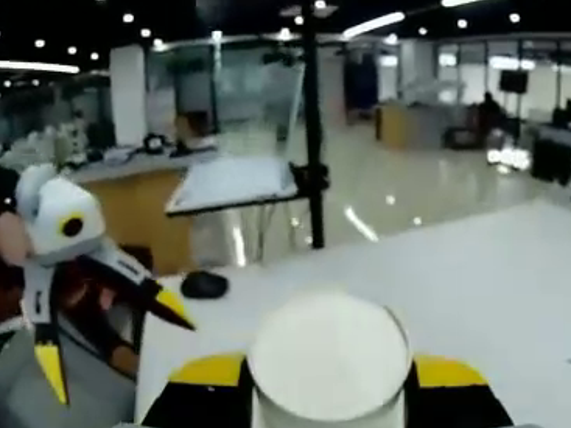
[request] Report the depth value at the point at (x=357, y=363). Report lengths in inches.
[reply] About 3.5 in from the camera.
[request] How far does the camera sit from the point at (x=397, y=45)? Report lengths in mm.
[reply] Roughly 5486 mm from the viewpoint.
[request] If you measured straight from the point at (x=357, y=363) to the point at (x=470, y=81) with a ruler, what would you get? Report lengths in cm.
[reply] Around 654.6 cm.
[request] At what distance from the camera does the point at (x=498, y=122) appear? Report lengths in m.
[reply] The camera is 4.800 m from the point at (x=498, y=122).
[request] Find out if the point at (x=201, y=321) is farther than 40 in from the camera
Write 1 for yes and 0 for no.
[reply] 0
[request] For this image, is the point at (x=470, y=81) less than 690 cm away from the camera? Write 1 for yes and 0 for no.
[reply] 1
